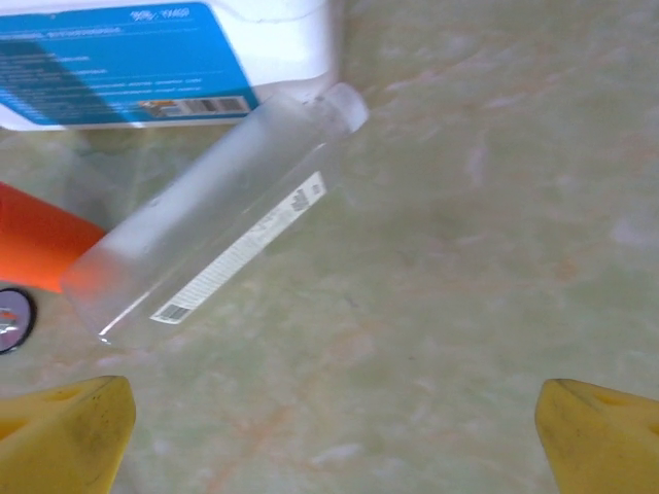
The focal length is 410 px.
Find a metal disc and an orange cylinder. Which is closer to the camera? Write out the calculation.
Metal disc: pixel (16, 306), depth ≈ 27.9 cm
Orange cylinder: pixel (42, 237), depth ≈ 22.8 cm
Compare the depths: 22.8 < 27.9
Closer: orange cylinder
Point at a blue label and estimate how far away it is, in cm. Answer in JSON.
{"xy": [145, 62], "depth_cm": 22.8}
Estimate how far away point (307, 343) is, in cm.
25.2
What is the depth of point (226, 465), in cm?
23.8
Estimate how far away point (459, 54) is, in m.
0.29
